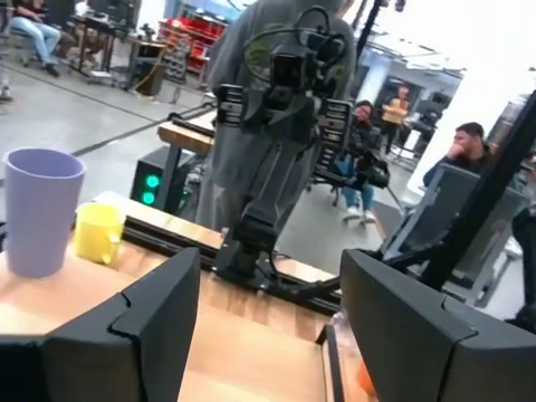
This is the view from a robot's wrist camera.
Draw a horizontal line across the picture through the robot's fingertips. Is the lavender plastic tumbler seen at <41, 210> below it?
No.

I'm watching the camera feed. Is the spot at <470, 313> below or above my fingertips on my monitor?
In the image, the spot at <470, 313> is below the fingertips.

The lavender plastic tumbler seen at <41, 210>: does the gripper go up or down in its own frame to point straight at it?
In the gripper's own frame, pointing straight at the lavender plastic tumbler seen at <41, 210> requires the gripper to move down.

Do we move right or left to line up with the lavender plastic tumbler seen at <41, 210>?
To line up with the lavender plastic tumbler seen at <41, 210>, the gripper must shift left.

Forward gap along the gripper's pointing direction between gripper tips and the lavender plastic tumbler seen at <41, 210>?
Depth-wise, along the approach, the lavender plastic tumbler seen at <41, 210> lies in front of the fingers by 24.4 cm.

